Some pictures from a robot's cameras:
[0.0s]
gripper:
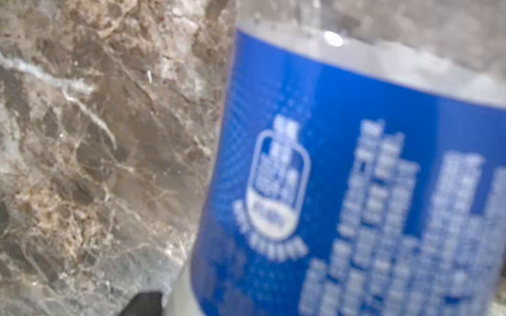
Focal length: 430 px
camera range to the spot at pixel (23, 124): 6.4 inches
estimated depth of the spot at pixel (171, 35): 5.1 inches
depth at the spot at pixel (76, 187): 6.3 inches
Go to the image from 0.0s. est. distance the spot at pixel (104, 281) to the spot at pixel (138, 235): 0.9 inches
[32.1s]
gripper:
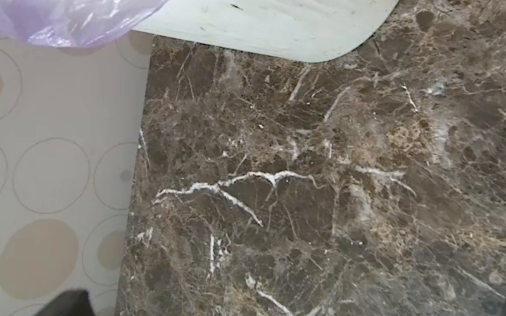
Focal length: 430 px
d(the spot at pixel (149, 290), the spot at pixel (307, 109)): 13.9 inches
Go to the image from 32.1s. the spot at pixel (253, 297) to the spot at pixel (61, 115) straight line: 16.0 inches
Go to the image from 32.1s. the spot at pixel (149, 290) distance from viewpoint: 25.1 inches
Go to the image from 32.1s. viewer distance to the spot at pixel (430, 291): 12.8 inches
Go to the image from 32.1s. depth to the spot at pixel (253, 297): 18.7 inches
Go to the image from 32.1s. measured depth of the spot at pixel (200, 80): 22.7 inches
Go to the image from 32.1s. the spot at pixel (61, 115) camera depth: 26.9 inches
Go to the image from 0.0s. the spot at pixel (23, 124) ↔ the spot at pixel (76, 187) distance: 1.2 inches
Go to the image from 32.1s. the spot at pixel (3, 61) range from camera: 24.6 inches
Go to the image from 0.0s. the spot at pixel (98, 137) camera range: 5.9 inches
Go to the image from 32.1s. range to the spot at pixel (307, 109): 16.7 inches
